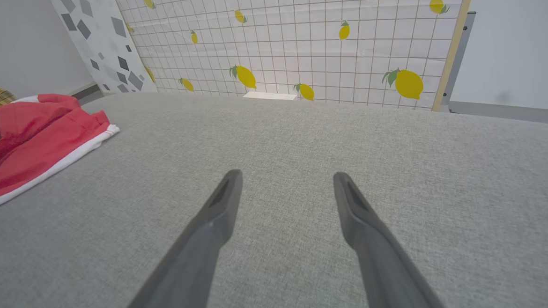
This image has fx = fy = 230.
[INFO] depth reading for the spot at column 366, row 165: 0.199 m
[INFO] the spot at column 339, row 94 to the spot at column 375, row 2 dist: 0.282 m
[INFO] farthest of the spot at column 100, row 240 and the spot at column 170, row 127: the spot at column 170, row 127
